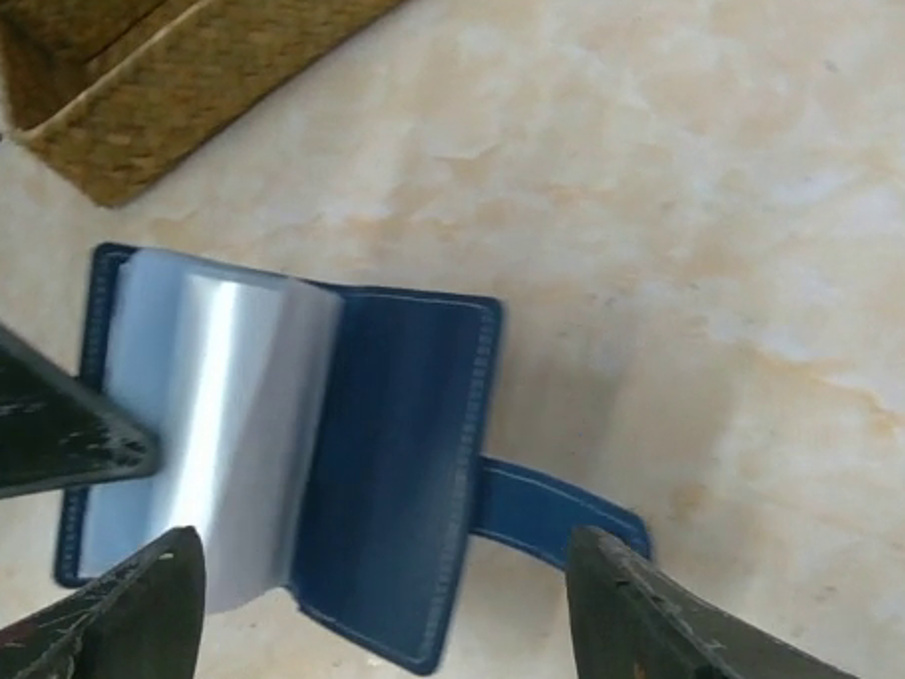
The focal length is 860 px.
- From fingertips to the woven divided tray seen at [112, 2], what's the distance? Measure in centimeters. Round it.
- 40 cm.
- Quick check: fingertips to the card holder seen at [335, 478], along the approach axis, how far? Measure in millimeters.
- 74 mm.
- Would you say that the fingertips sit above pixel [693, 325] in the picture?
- No.
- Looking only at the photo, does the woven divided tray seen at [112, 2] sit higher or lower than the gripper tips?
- The woven divided tray seen at [112, 2] is higher in the photo.
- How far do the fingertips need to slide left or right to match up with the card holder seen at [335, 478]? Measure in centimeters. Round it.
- Roughly 2 cm left.
